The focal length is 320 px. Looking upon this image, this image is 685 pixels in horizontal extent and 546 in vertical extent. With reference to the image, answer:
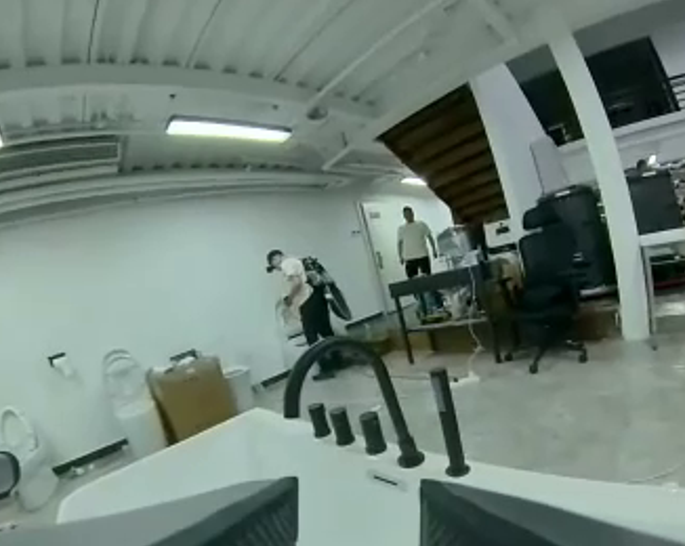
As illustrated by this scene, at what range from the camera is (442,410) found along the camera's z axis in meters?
0.473

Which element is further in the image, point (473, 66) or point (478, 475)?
point (473, 66)

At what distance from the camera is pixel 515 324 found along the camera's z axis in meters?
2.783

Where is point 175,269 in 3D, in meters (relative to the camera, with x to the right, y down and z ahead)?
(-1.921, -0.077, 3.470)

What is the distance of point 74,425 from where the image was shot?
2.384 meters

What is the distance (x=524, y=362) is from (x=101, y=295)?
408.5 centimetres

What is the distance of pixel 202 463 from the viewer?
0.946 metres

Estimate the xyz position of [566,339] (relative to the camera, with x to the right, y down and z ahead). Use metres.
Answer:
(1.955, 0.522, 2.367)

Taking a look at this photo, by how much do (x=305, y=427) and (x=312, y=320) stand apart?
8.840ft

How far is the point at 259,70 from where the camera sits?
2.604 m

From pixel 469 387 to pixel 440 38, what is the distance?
3086 millimetres

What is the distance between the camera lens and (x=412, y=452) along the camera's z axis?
536 mm

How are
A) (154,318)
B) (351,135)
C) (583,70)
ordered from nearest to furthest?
(583,70)
(154,318)
(351,135)

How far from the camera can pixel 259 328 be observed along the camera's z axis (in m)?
3.987

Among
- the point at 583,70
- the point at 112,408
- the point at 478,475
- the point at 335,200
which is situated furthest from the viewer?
the point at 335,200

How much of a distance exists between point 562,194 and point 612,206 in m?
0.591

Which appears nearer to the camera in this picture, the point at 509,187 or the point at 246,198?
the point at 509,187

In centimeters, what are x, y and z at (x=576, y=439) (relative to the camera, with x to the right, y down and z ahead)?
(113.0, 76.5, 116.3)

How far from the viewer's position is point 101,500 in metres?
0.710

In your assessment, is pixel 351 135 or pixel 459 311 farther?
pixel 351 135

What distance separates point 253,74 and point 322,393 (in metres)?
3.087

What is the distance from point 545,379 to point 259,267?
137.71 inches

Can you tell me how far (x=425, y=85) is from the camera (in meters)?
3.195
